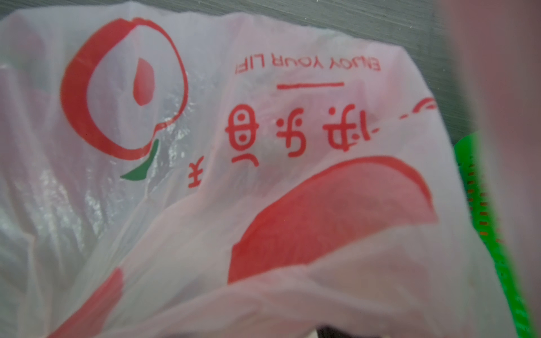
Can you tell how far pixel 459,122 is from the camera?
Depth: 204 mm.
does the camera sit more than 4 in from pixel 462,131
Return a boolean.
true
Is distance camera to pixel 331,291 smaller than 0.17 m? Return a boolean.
true
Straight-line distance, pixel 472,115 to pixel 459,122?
Straight line: 19 mm.
